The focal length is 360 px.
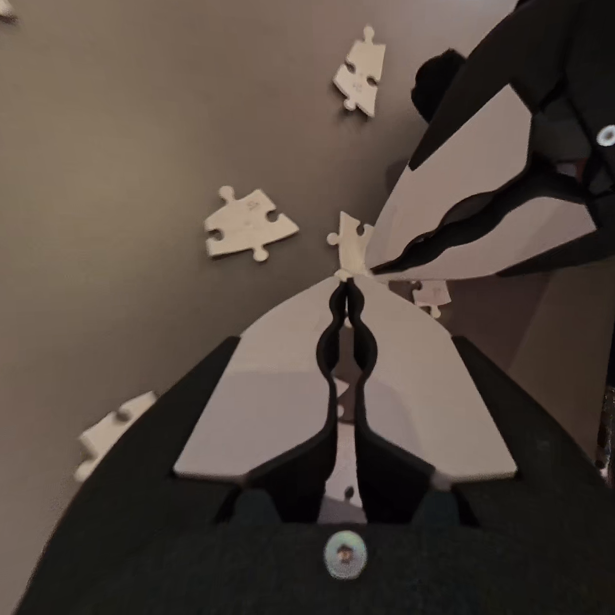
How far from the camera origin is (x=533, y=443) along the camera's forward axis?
0.063m

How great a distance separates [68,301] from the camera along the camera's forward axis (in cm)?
14.8

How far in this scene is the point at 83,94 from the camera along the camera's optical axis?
0.152 meters

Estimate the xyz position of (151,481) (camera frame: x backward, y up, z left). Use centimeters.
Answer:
(-6.6, -3.0, 2.6)

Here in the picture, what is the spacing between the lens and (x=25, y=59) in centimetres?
14.7

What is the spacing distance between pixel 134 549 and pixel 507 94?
0.473 ft

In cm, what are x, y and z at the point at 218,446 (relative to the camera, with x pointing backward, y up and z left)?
(-7.0, -2.6, 1.6)

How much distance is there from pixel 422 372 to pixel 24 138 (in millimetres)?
165

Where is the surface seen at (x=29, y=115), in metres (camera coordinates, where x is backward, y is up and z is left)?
(-0.147, 0.072, 0.101)

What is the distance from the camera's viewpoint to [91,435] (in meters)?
0.146

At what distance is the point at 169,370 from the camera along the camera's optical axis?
0.156 m

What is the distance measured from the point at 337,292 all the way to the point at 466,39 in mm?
199

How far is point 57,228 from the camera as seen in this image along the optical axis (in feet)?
0.486

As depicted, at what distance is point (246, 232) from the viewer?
16.4cm

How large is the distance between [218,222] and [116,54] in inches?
2.99

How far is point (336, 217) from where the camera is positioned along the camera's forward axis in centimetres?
17.8
